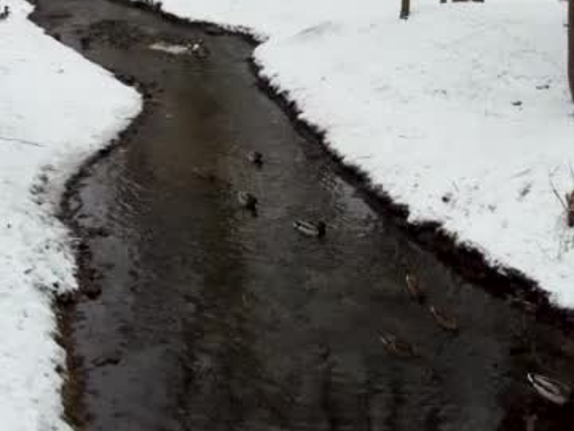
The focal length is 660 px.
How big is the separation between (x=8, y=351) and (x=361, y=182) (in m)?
6.99

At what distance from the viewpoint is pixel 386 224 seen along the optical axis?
35.5 ft

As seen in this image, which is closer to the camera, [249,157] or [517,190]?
[517,190]

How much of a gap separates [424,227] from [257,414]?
4752 mm

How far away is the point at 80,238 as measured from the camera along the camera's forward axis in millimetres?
9839

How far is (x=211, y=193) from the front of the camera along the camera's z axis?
1164 cm

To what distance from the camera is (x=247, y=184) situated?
477 inches

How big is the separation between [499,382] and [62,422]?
4.55 metres

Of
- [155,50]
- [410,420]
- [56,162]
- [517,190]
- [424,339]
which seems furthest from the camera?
[155,50]

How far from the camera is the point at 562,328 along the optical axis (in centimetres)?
808

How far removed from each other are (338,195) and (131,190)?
142 inches

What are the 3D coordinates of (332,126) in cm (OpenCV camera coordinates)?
(97, -189, 1406)

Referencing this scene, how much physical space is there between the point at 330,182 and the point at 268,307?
169 inches

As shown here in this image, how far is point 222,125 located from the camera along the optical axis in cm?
1503

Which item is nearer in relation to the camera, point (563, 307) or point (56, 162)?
point (563, 307)

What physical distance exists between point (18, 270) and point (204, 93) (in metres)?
9.85

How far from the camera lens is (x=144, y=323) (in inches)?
318

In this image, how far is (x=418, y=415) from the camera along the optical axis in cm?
677

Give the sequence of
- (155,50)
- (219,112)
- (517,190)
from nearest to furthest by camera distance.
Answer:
1. (517,190)
2. (219,112)
3. (155,50)

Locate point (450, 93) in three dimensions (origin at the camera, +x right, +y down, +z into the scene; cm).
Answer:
(344, -257, 1371)

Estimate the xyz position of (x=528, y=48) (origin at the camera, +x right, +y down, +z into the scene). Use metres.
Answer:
(5.47, -3.77, 14.62)

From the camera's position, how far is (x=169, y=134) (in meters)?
14.3

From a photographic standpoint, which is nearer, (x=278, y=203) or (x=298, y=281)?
(x=298, y=281)
